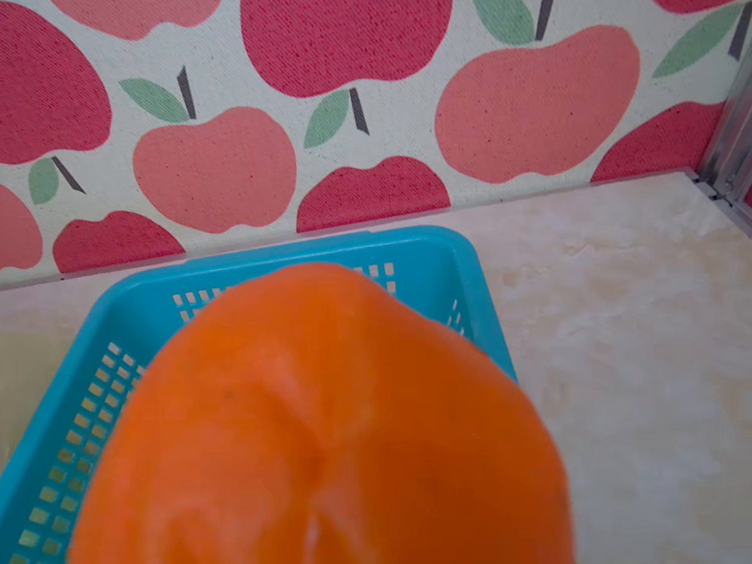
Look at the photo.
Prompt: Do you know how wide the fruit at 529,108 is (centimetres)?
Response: 12.9 cm

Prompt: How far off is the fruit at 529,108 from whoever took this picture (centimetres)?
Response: 41.2 cm

